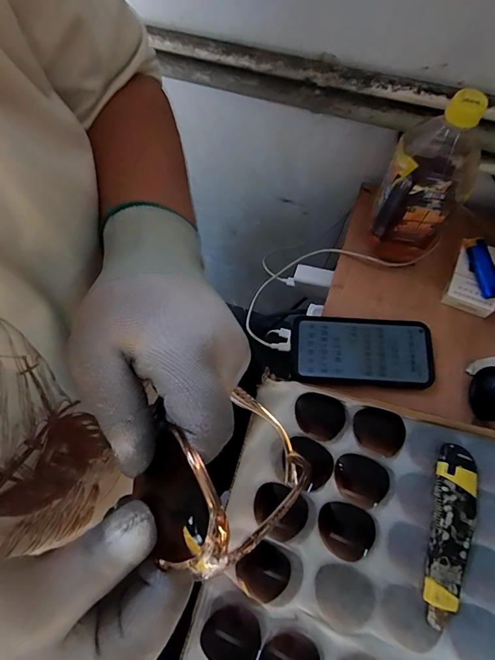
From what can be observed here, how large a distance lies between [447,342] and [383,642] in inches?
12.79

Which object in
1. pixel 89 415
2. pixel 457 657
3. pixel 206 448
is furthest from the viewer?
pixel 457 657

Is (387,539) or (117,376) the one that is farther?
(387,539)

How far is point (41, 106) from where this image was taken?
0.208 metres

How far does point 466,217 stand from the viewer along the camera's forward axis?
53.3cm

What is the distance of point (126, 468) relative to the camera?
17.7 centimetres

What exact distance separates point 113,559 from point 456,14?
484mm

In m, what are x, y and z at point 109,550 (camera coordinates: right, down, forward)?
(-0.058, 0.093, 0.167)

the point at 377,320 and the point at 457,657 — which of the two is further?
the point at 377,320

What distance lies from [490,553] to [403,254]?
0.339 metres

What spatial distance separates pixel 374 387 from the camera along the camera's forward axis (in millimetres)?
464

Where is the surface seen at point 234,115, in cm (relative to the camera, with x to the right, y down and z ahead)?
(-1.9, -32.1, 59.1)

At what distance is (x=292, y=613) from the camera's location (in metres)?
0.374

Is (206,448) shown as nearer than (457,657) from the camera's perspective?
Yes

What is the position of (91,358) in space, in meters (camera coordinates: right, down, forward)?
(-0.071, 0.013, 0.179)

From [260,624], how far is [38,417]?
29.1cm

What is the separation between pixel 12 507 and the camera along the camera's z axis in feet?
0.777

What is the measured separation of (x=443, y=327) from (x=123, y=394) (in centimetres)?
44.0

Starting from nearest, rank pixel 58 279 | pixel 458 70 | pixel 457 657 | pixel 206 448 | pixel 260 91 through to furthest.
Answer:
pixel 206 448
pixel 58 279
pixel 457 657
pixel 458 70
pixel 260 91

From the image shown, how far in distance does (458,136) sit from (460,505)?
1.275 feet

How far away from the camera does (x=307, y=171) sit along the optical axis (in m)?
0.639

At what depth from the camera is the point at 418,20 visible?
0.376m

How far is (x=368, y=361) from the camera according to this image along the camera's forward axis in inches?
18.57
